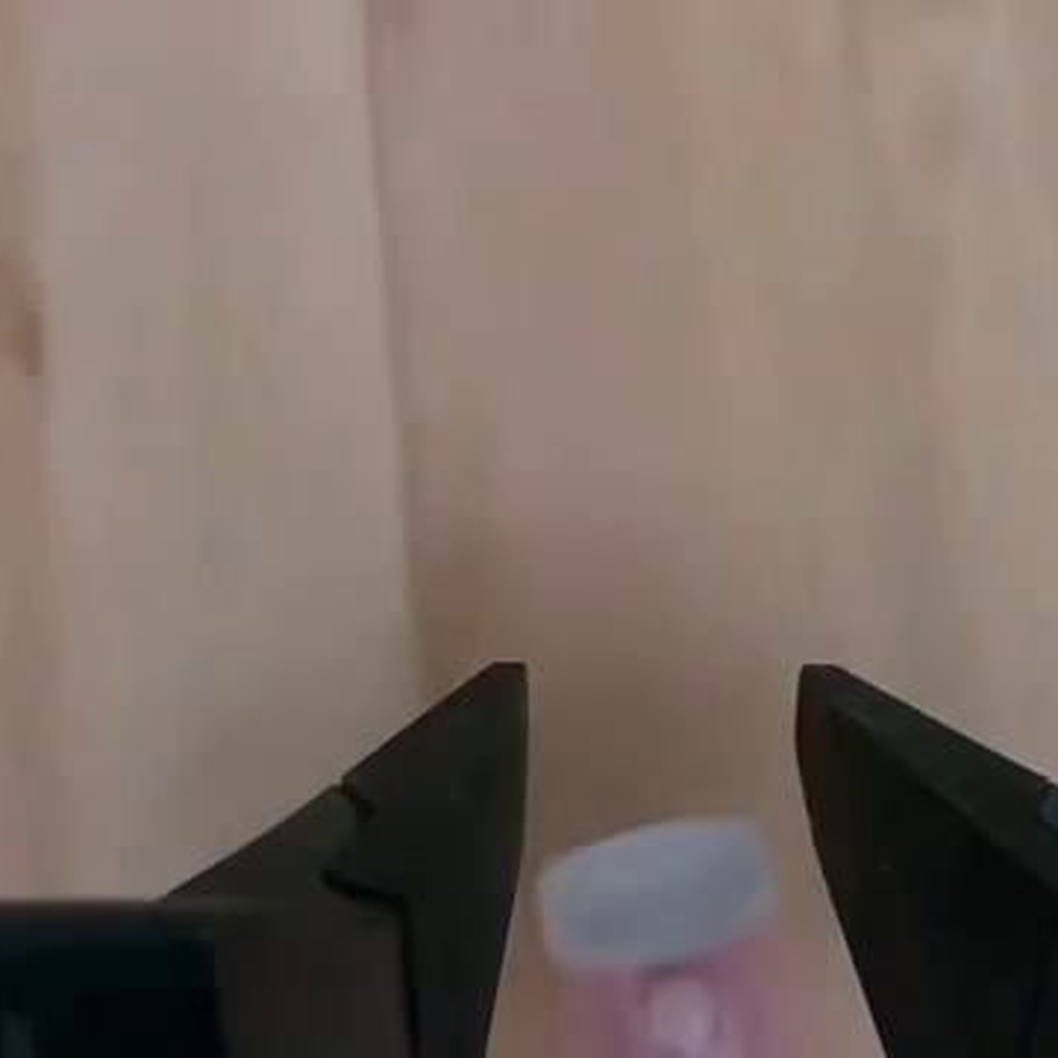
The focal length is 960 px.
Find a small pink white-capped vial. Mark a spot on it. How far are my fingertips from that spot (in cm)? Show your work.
Where the fingertips would meet: at (683, 697), depth ≈ 10.9 cm
Small pink white-capped vial: at (659, 894), depth ≈ 11.7 cm
Forward = object depth − fingertip depth = 11.7 − 10.9 = 0.8 cm
Right of the fingertips ≈ -0.2 cm
Down from the fingertips ≈ 2.6 cm
Distance = √(forward² + right² + down²) = √(0.8² + (-0.2)² + 2.6²) = 2.7 cm
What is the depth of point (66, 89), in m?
0.13
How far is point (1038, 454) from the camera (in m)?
0.13
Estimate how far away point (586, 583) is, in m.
0.13
